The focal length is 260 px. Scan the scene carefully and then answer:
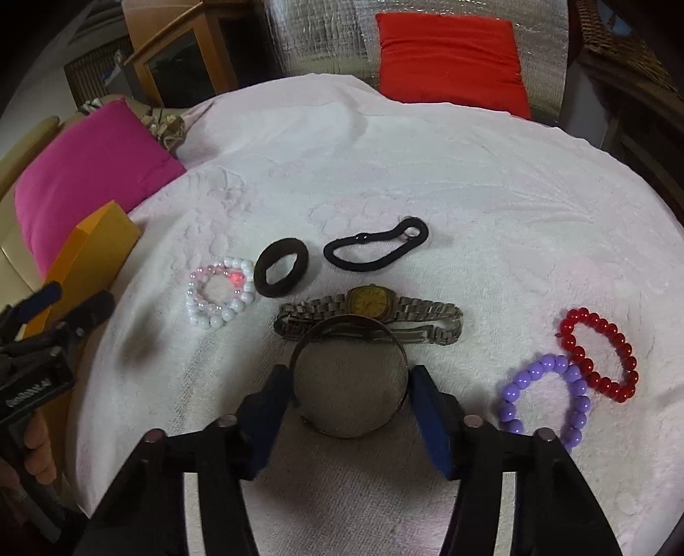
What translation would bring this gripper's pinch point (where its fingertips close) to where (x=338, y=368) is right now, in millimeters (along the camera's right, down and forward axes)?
(-5, -2, 1)

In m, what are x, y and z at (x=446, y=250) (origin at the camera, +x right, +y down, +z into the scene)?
(0.064, -0.032, 0.156)

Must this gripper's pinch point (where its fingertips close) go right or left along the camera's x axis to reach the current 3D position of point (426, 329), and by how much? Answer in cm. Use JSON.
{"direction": "right", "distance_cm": 4.0}

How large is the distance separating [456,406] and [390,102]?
501mm

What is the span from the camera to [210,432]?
0.07 m

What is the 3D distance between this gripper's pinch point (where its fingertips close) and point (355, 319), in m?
0.03

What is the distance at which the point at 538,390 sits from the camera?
100 mm

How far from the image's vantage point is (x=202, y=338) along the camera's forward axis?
0.16 meters

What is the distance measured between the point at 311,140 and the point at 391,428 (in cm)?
34.9

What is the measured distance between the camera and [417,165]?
22.1 cm

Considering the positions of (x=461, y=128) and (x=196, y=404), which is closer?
(x=196, y=404)

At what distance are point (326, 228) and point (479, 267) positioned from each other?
110 millimetres

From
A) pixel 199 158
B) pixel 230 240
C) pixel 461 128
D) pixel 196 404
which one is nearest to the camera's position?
pixel 196 404

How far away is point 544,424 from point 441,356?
6.7 centimetres

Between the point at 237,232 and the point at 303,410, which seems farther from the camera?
the point at 237,232

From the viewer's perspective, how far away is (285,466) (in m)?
0.10

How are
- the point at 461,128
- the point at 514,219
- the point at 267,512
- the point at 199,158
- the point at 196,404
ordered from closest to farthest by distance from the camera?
the point at 267,512
the point at 196,404
the point at 514,219
the point at 461,128
the point at 199,158

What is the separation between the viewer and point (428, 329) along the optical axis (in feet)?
0.43

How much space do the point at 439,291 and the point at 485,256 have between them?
4.2cm

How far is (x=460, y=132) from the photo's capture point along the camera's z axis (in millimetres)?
269

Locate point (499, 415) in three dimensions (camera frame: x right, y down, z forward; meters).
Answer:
(0.071, 0.053, 0.098)

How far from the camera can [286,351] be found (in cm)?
14.3

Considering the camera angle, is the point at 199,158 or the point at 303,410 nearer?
the point at 303,410

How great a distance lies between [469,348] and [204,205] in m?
0.29

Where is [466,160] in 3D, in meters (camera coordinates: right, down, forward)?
(0.124, -0.144, 0.221)

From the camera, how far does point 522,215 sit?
0.16 meters

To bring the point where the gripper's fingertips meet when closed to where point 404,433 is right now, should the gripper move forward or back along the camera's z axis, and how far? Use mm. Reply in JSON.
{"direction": "back", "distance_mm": 23}
